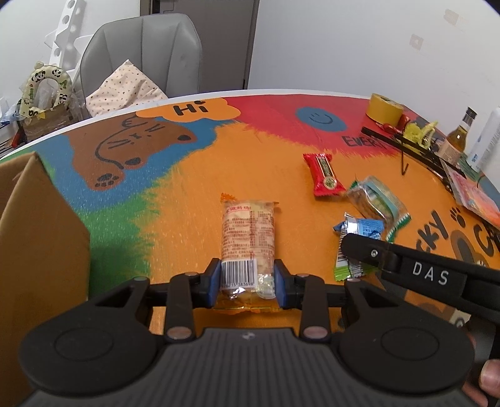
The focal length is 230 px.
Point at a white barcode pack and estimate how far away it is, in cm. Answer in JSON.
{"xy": [247, 263], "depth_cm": 14.5}
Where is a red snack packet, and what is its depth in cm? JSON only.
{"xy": [327, 184], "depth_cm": 22.3}
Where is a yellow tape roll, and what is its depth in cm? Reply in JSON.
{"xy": [384, 110], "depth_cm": 38.7}
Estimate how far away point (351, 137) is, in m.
0.336
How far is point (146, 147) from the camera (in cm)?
25.9
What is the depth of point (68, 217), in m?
0.108
